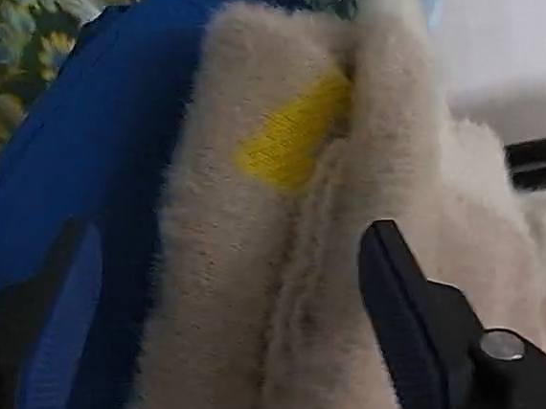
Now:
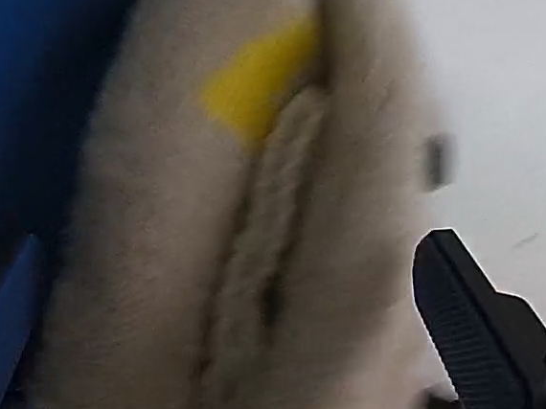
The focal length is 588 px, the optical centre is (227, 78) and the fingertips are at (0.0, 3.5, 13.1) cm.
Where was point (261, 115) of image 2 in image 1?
[297, 167]
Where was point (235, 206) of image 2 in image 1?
[281, 246]
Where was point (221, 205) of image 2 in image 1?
[266, 247]
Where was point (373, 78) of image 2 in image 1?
[372, 123]
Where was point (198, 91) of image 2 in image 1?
[234, 158]
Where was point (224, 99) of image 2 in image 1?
[259, 160]
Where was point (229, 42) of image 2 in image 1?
[258, 112]
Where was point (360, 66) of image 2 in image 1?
[364, 114]
